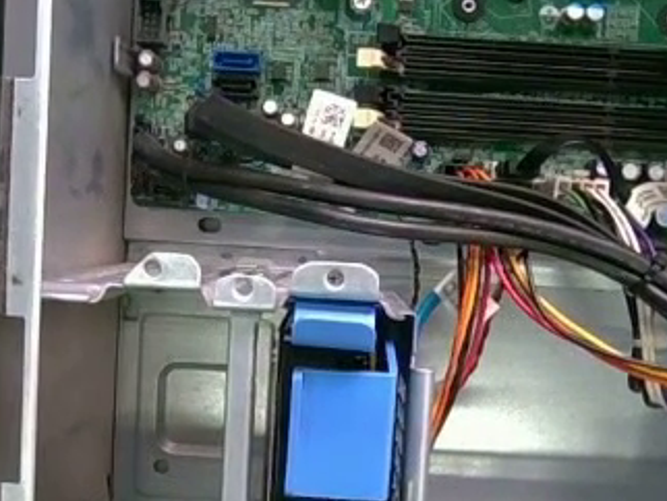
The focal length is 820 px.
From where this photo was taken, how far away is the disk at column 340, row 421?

Approx. 0.163 meters.

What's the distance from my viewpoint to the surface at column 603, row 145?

Approx. 0.295 meters.

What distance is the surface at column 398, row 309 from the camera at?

Approx. 0.170 meters.

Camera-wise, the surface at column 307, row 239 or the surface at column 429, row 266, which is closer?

The surface at column 429, row 266.

